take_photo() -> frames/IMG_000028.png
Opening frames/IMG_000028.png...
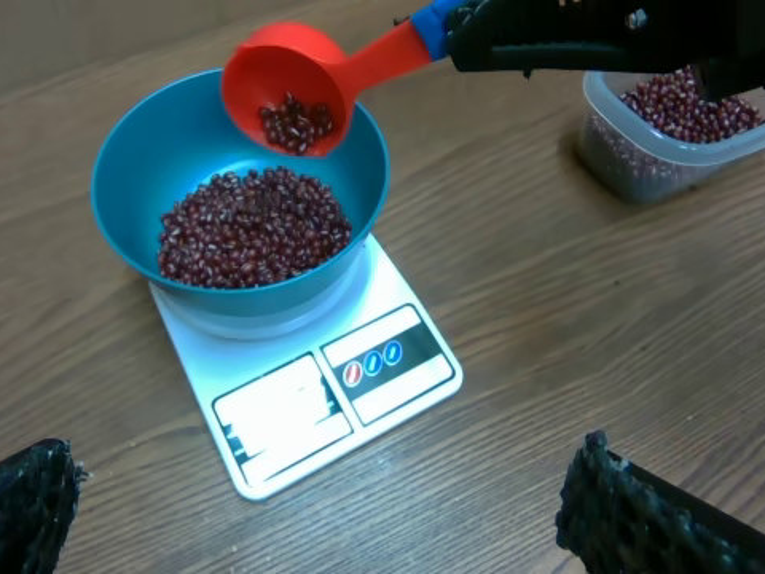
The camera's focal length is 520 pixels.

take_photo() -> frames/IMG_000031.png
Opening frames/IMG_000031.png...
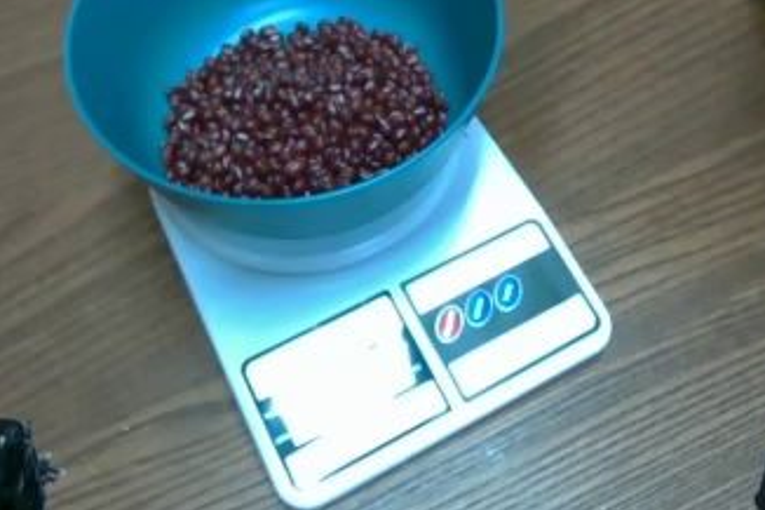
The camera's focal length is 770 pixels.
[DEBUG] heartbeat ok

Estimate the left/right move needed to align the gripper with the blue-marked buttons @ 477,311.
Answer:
Right by 2.7 cm.
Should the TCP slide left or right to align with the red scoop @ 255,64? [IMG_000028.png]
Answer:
Left.
